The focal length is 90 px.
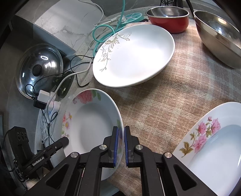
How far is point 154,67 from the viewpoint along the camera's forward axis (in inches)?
5.81

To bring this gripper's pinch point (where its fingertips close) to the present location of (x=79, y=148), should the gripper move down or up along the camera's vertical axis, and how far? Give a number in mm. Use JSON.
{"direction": "down", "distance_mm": 65}

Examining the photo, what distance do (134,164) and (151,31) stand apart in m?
0.239

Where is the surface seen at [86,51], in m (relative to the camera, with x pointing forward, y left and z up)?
(0.373, 0.164, 0.258)

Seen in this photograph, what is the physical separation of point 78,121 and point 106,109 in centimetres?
9.2

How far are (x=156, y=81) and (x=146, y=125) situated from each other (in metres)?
0.075

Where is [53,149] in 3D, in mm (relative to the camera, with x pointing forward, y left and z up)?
(144, 145, -96)

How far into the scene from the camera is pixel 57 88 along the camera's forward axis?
0.255m

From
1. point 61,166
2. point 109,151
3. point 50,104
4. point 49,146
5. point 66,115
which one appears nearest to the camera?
point 61,166

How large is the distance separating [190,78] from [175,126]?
0.080 metres

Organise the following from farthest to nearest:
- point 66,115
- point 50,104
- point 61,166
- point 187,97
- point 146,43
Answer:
point 50,104 > point 66,115 > point 146,43 > point 187,97 > point 61,166

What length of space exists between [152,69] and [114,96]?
87mm

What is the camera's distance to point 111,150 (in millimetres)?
75

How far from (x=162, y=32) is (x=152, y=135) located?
19.4 cm

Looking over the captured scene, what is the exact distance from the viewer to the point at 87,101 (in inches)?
7.34

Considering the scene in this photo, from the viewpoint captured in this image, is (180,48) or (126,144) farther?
(180,48)

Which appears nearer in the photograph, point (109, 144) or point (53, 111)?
point (109, 144)

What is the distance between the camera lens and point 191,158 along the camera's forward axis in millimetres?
75

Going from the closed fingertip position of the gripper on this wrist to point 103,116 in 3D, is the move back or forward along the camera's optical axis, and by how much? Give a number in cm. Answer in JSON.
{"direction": "forward", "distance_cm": 3.9}

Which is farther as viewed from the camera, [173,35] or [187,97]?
[173,35]

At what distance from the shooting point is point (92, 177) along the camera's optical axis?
0.043 m

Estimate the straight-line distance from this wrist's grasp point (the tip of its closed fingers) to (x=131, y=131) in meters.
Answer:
0.024

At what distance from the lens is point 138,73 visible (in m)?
0.164

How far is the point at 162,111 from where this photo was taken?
5.11 inches

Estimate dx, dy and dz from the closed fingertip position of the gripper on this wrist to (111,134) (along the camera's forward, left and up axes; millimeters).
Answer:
(27, 18, -15)

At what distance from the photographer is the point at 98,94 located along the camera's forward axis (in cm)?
16.1

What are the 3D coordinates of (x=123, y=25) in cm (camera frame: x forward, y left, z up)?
(27.0, -1.0, 31.9)
